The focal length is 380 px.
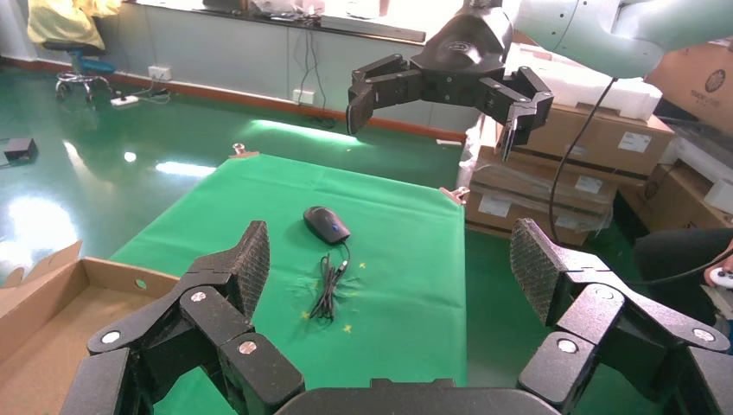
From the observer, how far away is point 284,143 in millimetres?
2913

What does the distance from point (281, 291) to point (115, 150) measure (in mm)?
2593

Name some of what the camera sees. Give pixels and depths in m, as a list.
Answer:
- mouse [327,225]: 0.737 m

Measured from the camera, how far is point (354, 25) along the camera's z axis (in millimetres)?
2928

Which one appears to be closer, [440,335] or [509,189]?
[440,335]

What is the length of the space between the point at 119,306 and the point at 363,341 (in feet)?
1.146

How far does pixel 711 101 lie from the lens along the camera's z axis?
5.807ft

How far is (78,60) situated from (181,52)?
3.163ft

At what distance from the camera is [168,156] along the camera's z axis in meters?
2.580

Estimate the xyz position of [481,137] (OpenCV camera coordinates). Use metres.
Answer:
(0.588, -0.386, 1.930)

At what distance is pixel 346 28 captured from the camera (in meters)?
2.946

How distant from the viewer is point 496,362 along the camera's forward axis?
4.858 feet

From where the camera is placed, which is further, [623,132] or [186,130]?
[186,130]

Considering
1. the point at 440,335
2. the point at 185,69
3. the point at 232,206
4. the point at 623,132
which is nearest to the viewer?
the point at 440,335

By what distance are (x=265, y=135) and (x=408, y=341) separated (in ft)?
8.892

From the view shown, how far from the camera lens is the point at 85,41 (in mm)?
3067

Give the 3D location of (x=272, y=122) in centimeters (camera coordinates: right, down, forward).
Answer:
(-80.9, -76.7, 321.0)

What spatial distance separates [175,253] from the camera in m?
0.658
